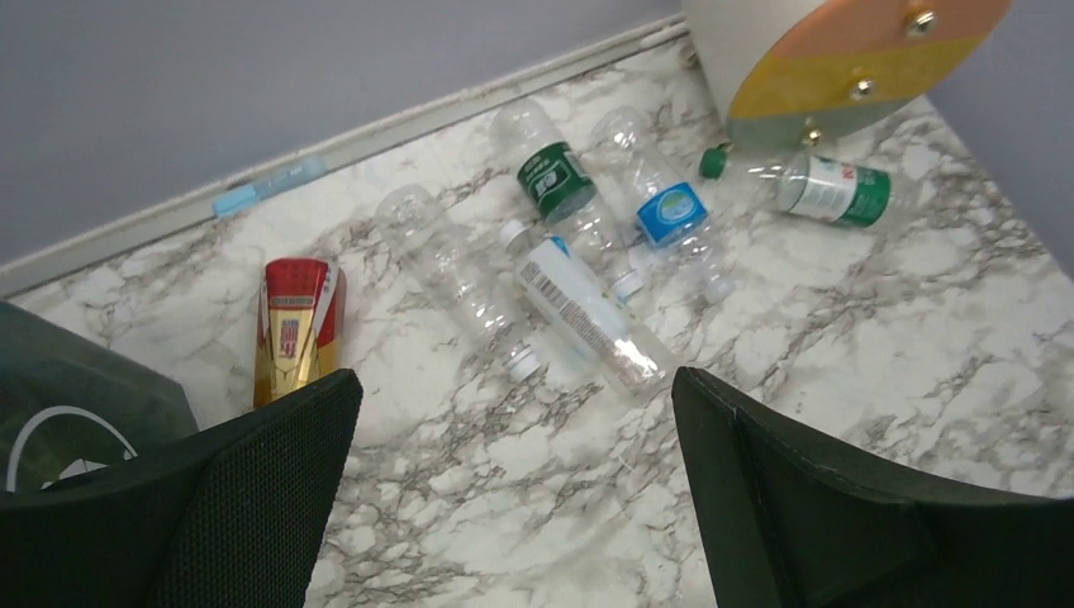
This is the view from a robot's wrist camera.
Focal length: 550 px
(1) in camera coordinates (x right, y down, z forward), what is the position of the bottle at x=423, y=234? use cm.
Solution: (-12.1, -7.8, 56.3)
